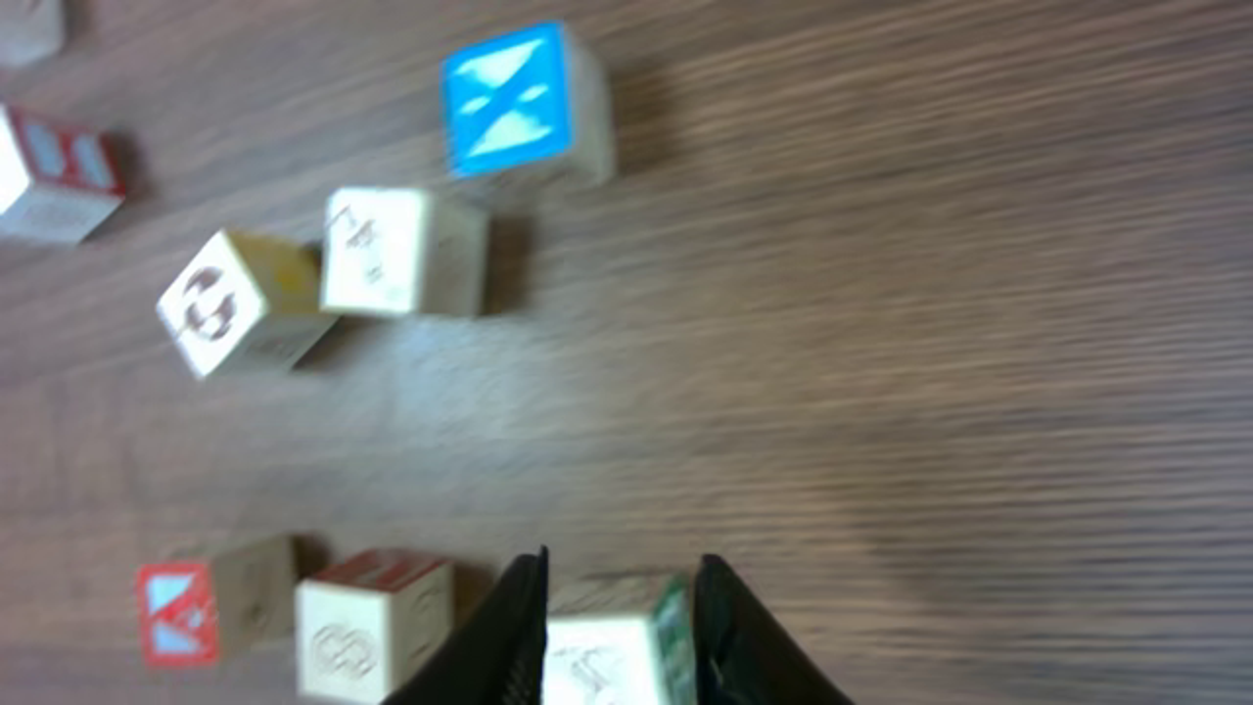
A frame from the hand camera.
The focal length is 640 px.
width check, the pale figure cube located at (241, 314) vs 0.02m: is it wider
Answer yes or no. Yes.
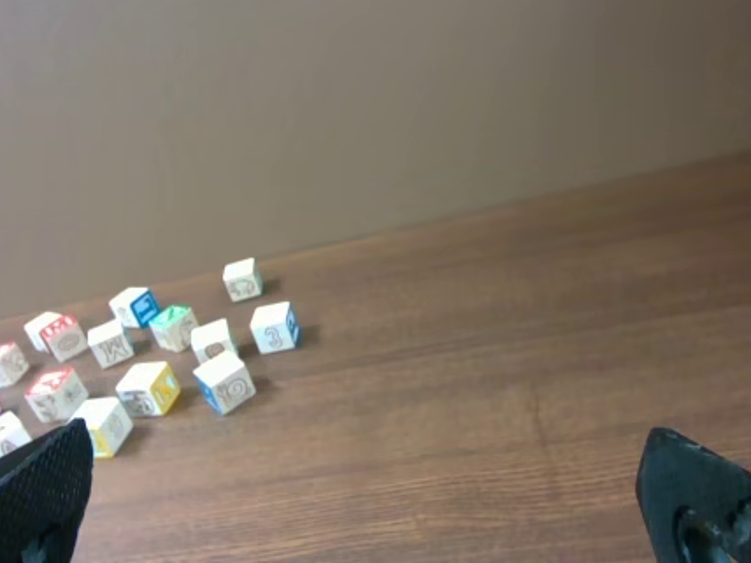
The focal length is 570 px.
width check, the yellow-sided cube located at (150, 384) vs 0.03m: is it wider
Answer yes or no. Yes.
